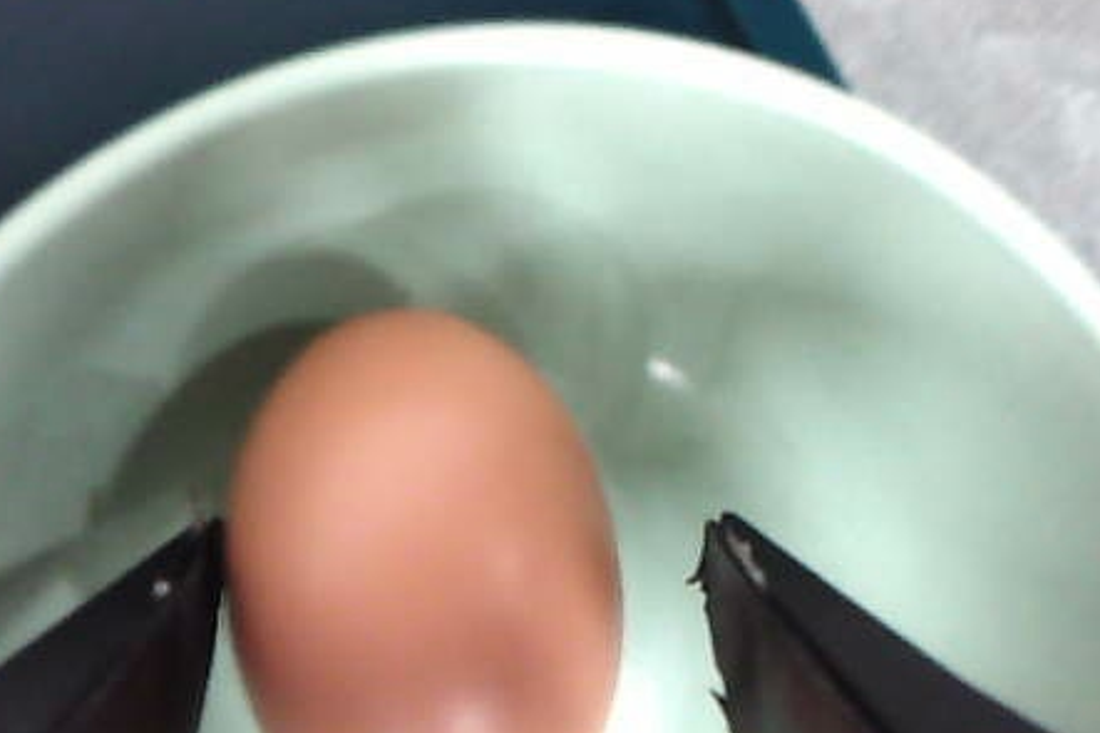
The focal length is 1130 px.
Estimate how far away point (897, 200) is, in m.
0.109
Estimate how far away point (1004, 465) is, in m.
0.120
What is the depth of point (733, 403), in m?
0.152
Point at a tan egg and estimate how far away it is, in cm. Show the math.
Pixel: (425, 587)
Endpoints: (232, 588), (617, 588)
Span in the image = 617 − 232 = 385 px
Physical span ≈ 3.9 cm
Distance from the camera = focal length × physical span ÷ span in the image = 1130 × 3.9 ÷ 385 = 11.4 cm
